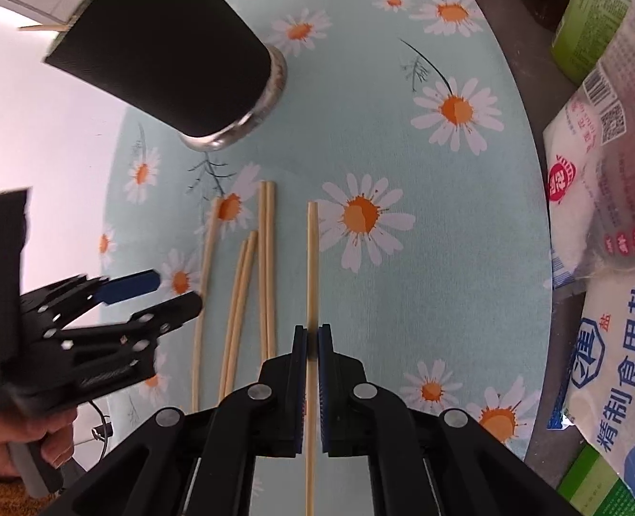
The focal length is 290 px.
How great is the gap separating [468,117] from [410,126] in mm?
41

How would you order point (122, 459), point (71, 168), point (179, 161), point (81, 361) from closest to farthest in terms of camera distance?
point (122, 459)
point (81, 361)
point (179, 161)
point (71, 168)

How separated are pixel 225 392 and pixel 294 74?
257 mm

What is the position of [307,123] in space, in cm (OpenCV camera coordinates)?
(-0.7, -9.8, 19.7)

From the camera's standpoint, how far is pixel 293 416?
7.2 centimetres

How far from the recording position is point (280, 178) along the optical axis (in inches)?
7.87

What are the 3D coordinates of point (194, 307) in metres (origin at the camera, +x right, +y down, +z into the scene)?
(-0.082, 0.033, 0.183)

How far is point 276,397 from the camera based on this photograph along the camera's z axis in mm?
76

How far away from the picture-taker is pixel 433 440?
6.2 cm

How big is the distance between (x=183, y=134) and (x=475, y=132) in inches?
9.32

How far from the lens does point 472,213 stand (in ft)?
0.507

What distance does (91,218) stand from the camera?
1108mm

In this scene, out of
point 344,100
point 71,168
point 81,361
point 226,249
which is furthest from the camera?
point 71,168

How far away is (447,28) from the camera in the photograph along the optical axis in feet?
0.532

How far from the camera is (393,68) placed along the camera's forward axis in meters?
0.177

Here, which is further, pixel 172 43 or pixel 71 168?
pixel 71 168

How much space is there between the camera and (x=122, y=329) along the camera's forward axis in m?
0.130

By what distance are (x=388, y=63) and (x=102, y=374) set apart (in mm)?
262

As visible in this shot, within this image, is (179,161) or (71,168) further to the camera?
(71,168)

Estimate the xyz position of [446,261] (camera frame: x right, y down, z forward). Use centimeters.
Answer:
(7.5, 0.2, 15.9)

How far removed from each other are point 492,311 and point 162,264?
25.5 centimetres

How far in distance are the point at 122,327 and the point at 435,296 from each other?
0.580 ft
